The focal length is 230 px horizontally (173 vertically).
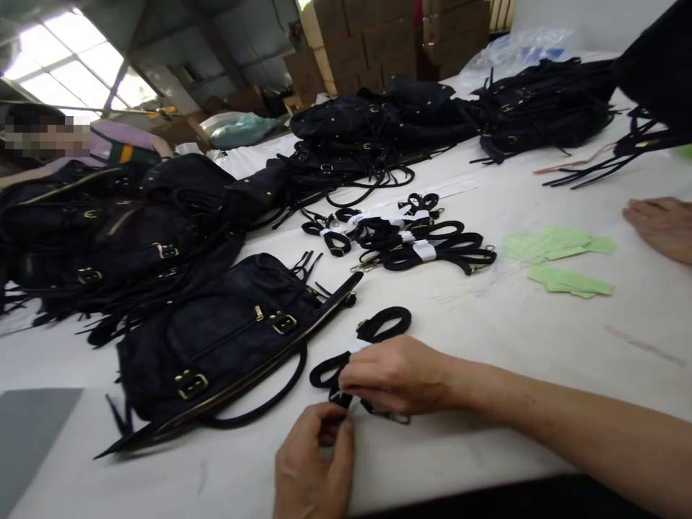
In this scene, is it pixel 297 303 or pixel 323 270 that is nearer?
pixel 297 303

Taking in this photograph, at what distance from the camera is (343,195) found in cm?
64.9

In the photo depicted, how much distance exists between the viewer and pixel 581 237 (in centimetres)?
36.9

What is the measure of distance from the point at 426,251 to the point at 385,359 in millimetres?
252

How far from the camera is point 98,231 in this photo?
470mm

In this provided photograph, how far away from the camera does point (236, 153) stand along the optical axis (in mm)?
1191

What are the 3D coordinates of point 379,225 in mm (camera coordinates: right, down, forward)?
(68, -94, 470)

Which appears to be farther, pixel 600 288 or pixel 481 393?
pixel 600 288

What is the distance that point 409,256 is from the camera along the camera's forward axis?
0.403 m

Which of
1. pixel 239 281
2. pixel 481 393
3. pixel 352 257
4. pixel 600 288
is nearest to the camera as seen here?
pixel 481 393

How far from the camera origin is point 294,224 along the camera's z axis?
0.609m

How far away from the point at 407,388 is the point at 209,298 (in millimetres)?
375

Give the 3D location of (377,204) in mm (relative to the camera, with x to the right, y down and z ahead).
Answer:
(78, -182, 568)

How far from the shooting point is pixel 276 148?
121.8cm

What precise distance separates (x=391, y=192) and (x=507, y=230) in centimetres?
30.2

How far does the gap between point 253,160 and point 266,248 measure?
34.84 inches

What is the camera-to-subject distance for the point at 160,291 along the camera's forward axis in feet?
1.431

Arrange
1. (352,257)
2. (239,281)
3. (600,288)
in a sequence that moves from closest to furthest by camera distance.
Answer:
(600,288)
(239,281)
(352,257)

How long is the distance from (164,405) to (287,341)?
18.6 centimetres

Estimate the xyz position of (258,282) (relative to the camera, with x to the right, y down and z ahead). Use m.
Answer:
(-0.157, 0.055, 0.400)

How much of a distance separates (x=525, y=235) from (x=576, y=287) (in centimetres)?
13.2

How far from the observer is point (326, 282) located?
0.430 m
